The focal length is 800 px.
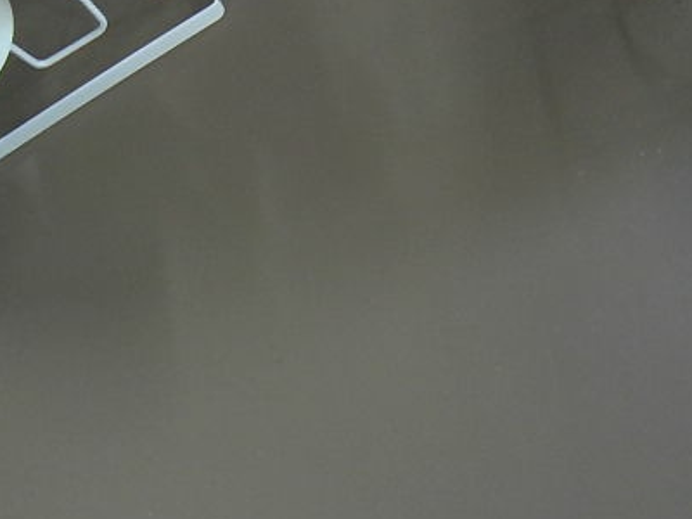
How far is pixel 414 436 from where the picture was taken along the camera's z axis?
391 millimetres

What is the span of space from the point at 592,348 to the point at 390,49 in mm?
183

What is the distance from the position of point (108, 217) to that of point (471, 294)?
191 mm

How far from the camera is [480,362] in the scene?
1.293 feet

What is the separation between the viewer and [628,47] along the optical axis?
0.413 m

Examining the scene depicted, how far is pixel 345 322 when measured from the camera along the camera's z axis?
0.402 meters

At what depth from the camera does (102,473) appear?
1.309ft

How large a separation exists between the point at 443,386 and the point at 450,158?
11.5 cm

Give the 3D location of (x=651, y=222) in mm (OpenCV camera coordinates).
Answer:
(151, -18, 399)

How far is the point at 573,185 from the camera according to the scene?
0.404 metres

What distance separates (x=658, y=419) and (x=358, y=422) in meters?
0.144

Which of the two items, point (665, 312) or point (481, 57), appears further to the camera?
point (481, 57)

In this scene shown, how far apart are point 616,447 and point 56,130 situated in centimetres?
32.7

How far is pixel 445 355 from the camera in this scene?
1.298 feet

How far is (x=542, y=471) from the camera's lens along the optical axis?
0.384 meters

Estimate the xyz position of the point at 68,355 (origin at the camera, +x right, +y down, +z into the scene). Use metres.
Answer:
(-0.142, 0.049, 0.409)

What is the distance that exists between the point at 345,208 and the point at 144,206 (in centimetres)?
10.4

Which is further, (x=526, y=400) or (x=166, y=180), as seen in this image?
(x=166, y=180)

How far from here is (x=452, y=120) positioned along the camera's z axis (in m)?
0.414

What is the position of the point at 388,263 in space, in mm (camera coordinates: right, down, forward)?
(21, 2, 405)
